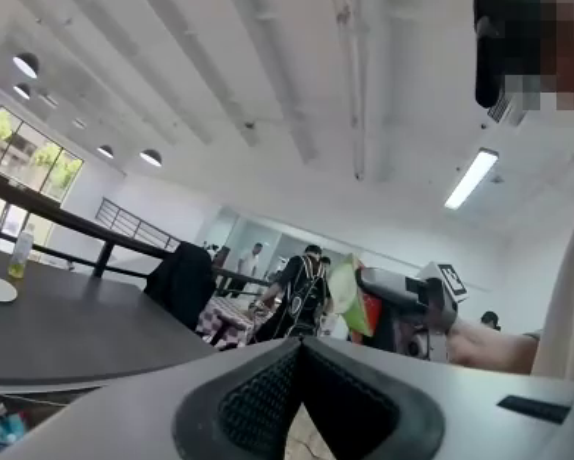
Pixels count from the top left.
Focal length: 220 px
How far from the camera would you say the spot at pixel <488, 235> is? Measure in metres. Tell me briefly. The camera is 3.00 m from the spot at pixel <488, 235>.
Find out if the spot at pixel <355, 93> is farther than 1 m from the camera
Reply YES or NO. YES.
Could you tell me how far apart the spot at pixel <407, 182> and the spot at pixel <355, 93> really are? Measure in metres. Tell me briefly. About 2.07 m.
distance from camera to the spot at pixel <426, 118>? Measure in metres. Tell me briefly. Maybe 2.29 m.
